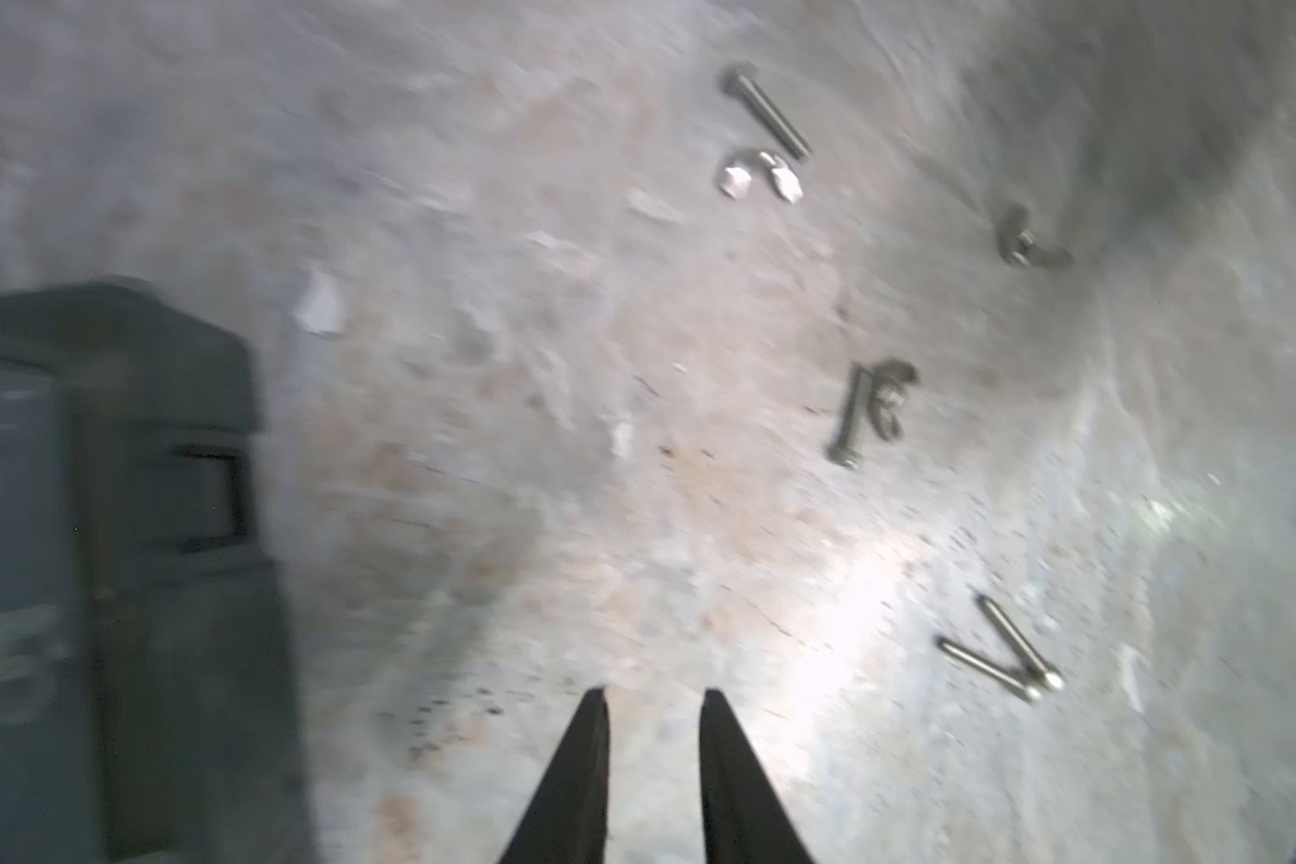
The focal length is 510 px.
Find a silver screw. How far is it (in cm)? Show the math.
Location: (964, 656)
Edges: (938, 645), (1040, 697)
Apparent size = √((1040 − 938)² + (697 − 645)²) = 114 px
Real size ≈ 4.3 cm
Depth = focal length × real size / apparent size = 510 × 4.3 / 114 = 19.2 cm
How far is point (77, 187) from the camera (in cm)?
17.4
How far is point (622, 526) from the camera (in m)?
0.183
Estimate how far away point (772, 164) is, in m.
0.193
